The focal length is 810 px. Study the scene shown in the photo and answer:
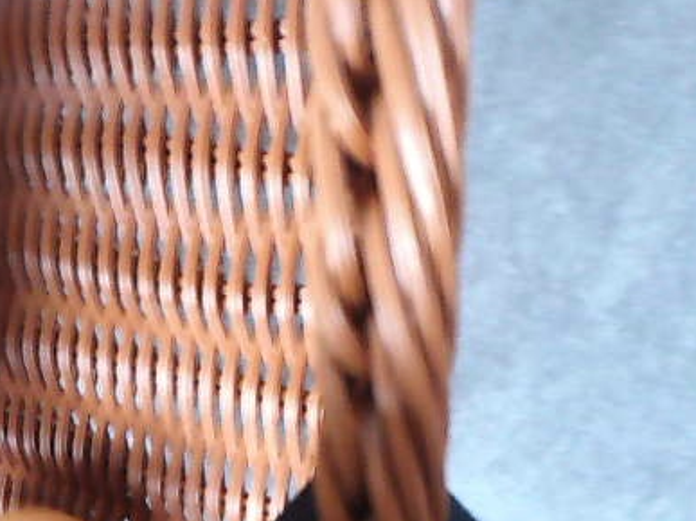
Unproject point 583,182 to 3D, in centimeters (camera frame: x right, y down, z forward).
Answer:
(6.5, -2.2, 22.5)

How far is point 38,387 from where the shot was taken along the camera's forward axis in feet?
0.611

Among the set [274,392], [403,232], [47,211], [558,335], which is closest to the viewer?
[403,232]

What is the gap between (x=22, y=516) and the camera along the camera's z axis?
0.173 metres

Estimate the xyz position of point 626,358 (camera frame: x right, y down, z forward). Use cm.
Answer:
(8.0, 2.8, 22.8)

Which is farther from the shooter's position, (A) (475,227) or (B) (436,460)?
(A) (475,227)

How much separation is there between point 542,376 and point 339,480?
0.542 feet

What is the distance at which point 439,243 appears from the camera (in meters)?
0.078

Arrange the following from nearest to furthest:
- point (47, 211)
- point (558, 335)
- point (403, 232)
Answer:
point (403, 232) → point (47, 211) → point (558, 335)

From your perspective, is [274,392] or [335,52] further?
[274,392]

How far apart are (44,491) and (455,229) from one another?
5.85 inches

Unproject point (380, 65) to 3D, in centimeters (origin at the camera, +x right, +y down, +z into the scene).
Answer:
(0.3, -1.8, 7.9)

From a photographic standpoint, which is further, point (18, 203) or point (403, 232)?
point (18, 203)

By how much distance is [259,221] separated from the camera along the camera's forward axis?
0.512 ft

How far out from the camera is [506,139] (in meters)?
0.231

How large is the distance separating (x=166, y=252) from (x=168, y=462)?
0.045 m

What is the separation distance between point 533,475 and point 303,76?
0.151 m

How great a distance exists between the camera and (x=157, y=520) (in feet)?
0.568

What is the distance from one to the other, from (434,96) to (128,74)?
0.106 meters

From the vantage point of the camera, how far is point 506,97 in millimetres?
230

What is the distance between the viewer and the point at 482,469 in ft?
0.815

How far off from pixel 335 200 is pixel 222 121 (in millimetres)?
84

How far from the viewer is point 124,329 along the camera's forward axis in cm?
17.3
